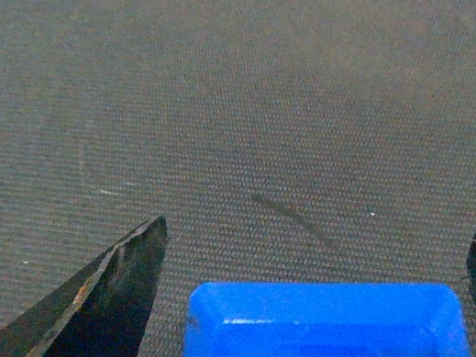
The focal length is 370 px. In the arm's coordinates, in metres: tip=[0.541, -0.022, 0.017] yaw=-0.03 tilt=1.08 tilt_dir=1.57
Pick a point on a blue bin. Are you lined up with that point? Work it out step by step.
Blue bin: pixel (239, 324)
Going straight down, the gripper lands at: (319, 268)
Gap right in the image: about -0.016 m
Gap up in the image: about -0.023 m
Image right, in the arm's axes = (cos(yaw), sin(yaw)) = (cos(-0.03), sin(-0.03)) = (1.000, -0.030)
Image up, in the arm's axes = (-sin(yaw), cos(yaw)) = (0.030, 1.000)
Move = gap right * image right + gap up * image up = -0.016 * (1.000, -0.030) + (-0.023) * (0.030, 1.000) = (-0.017, -0.023) m
Target = tip + move = (0.541, -0.022) + (-0.017, -0.023) = (0.524, -0.045) m
Distance to move = sqrt((-0.017)^2 + (-0.023)^2) = 0.029 m
Lined up (within 0.02 m)? 0.029 >= 0.02, so no
